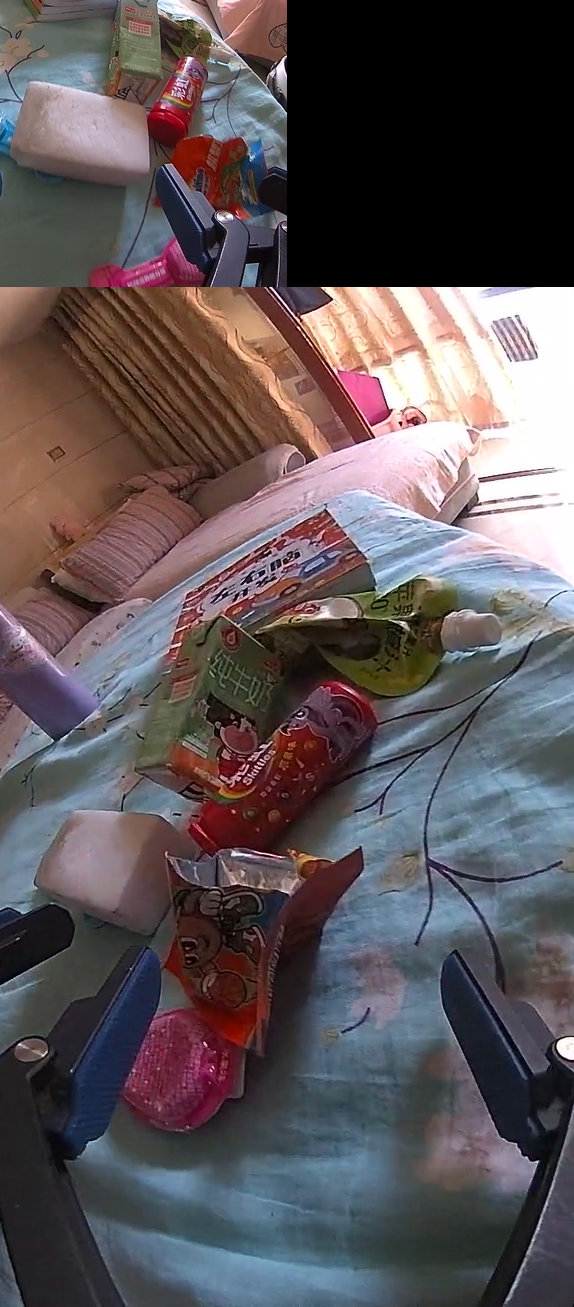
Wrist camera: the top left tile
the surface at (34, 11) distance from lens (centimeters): 20.8
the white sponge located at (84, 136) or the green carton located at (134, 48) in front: white sponge
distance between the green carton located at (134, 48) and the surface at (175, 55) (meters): 0.103
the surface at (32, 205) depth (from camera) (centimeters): 13.5
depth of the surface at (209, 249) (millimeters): 78
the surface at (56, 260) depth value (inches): 4.9
